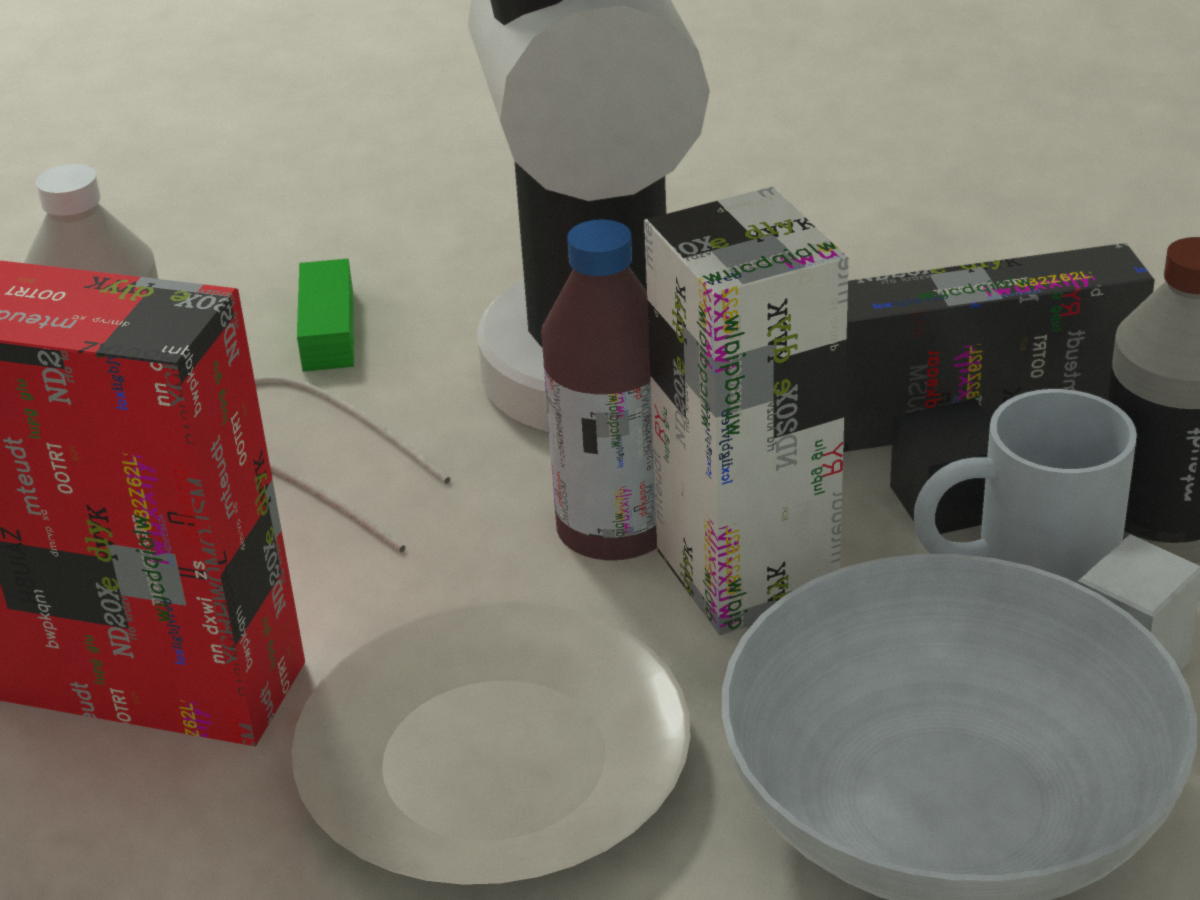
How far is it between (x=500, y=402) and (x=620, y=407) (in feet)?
0.559

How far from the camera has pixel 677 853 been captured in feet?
2.852

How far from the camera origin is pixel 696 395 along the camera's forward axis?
0.917 m

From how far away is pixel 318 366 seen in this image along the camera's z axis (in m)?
1.181

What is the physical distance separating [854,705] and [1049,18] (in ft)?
2.538

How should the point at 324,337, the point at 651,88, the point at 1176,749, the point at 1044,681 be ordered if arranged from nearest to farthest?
the point at 1176,749
the point at 1044,681
the point at 651,88
the point at 324,337

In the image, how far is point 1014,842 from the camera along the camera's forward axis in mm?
860

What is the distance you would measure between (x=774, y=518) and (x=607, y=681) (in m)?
0.109

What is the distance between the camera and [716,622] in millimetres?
978

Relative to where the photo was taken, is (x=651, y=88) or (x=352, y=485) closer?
(x=651, y=88)

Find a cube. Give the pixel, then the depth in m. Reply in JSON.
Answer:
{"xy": [935, 449], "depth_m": 1.016}

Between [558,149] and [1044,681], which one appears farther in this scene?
[558,149]

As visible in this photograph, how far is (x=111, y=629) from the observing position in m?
0.913

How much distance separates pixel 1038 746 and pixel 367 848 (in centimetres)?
29.9

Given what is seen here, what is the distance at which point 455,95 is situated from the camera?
146.1cm

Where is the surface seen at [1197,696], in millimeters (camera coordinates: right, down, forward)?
(274, 113, 931)

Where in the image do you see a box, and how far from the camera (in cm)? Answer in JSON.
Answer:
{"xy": [984, 334], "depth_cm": 106.4}

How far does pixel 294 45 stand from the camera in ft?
5.061

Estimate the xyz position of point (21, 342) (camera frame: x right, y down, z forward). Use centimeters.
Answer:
(-23.5, -4.4, 82.5)
